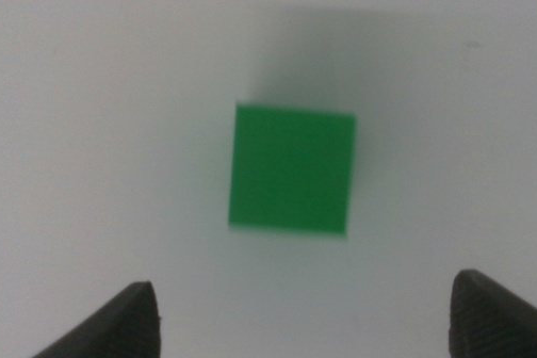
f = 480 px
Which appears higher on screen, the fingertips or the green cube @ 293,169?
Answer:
the green cube @ 293,169
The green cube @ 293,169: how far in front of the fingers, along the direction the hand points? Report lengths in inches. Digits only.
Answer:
3.2
